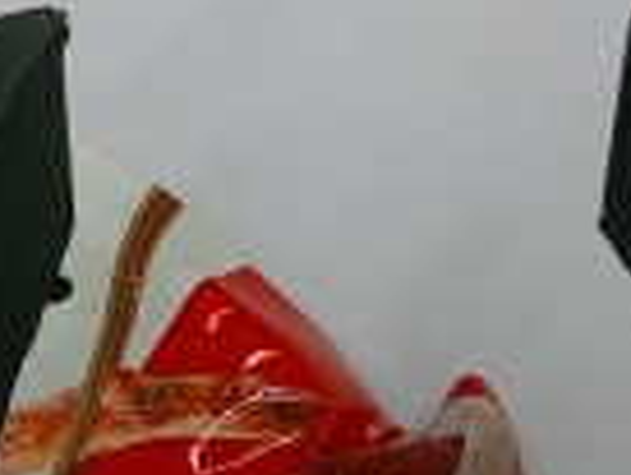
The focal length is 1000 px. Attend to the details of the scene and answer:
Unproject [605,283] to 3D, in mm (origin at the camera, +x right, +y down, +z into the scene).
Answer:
(51, 8, 179)

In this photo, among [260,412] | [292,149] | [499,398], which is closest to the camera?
[260,412]

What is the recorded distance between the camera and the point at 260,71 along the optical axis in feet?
0.675

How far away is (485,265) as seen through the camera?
0.181 meters

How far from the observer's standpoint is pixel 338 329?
0.175 metres

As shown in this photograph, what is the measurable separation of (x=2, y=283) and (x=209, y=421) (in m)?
0.066

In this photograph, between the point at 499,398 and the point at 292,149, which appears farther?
the point at 292,149

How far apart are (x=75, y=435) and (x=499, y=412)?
0.063 metres

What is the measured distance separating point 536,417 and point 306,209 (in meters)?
0.055

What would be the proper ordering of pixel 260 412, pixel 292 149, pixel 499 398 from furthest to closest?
pixel 292 149 > pixel 499 398 > pixel 260 412

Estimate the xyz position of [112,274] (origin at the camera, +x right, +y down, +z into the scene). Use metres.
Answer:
(-0.034, 0.006, 0.166)

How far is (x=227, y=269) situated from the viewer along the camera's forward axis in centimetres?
16.8

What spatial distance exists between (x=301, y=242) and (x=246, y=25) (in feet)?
0.182

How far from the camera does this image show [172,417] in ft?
0.494

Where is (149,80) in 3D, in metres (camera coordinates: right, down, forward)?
(-0.035, -0.033, 0.206)

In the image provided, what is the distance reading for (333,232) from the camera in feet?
0.607

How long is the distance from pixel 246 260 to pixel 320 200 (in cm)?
2.2

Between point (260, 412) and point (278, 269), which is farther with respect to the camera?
point (278, 269)

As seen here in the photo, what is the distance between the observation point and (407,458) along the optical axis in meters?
0.143

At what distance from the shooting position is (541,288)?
178mm

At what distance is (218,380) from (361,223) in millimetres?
47

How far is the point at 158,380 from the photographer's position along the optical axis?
0.154 meters
